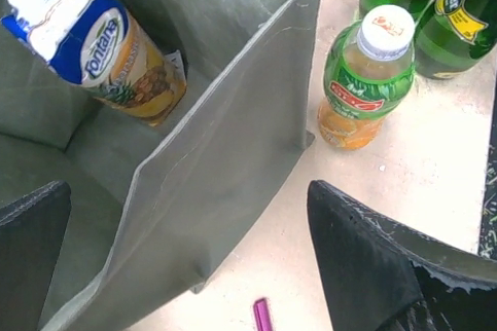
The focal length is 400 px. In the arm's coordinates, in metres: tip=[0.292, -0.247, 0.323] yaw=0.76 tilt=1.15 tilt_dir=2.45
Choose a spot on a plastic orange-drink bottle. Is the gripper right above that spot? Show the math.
Plastic orange-drink bottle: pixel (367, 71)
Spot straight below the gripper: (274, 229)
Offset right in the image ≈ 0.085 m
Offset up in the image ≈ 0.090 m
Image right, in the arm's axes = (cos(yaw), sin(yaw)) = (cos(0.76), sin(0.76)) = (0.725, 0.689)
Image up, in the arm's axes = (-sin(yaw), cos(yaw)) = (-0.689, 0.725)
Move = offset right × image right + offset up × image up = 0.085 × (0.725, 0.689) + 0.090 × (-0.689, 0.725) = (0.000, 0.124) m
New position = tip + move = (0.292, -0.247) + (0.000, 0.124) = (0.292, -0.123) m
Length of the move = √(0.000² + 0.124²) = 0.124 m
Lined up (within 0.02 m)? 0.124 ≥ 0.02, so no
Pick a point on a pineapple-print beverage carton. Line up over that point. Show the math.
Pineapple-print beverage carton: pixel (82, 32)
Spot straight below the gripper: (274, 229)
Offset right in the image ≈ -0.107 m
Offset up in the image ≈ 0.130 m
Image right, in the arm's axes = (cos(yaw), sin(yaw)) = (cos(0.76), sin(0.76)) = (0.725, 0.689)
Image up, in the arm's axes = (-sin(yaw), cos(yaw)) = (-0.689, 0.725)
Move = offset right × image right + offset up × image up = -0.107 × (0.725, 0.689) + 0.130 × (-0.689, 0.725) = (-0.167, 0.021) m
New position = tip + move = (0.292, -0.247) + (-0.167, 0.021) = (0.125, -0.226) m
Length of the move = √((-0.167)² + 0.021²) = 0.168 m
Lined up to begin with (within 0.02 m)? 0.168 ≥ 0.02, so no
